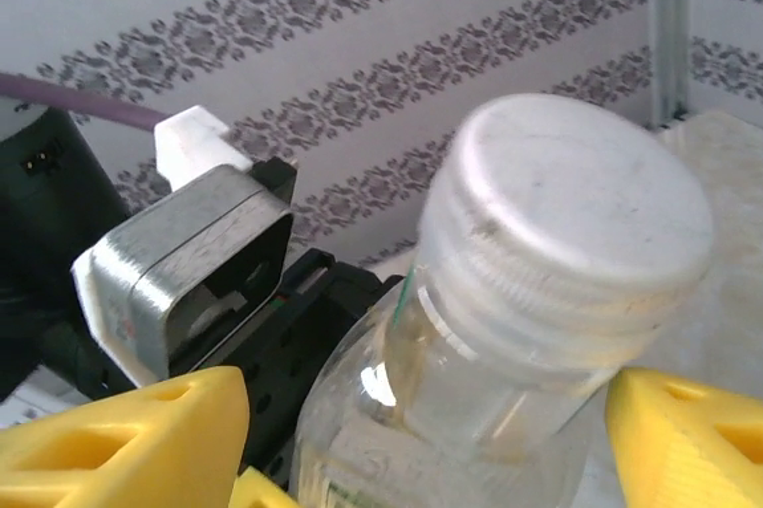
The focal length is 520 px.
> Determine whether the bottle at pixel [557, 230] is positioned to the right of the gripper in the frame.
yep
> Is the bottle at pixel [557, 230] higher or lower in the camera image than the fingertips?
higher
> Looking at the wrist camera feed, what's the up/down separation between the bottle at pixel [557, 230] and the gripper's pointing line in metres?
up 0.039 meters
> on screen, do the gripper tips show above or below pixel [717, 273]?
below
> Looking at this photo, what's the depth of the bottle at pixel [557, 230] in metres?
approx. 0.067 meters
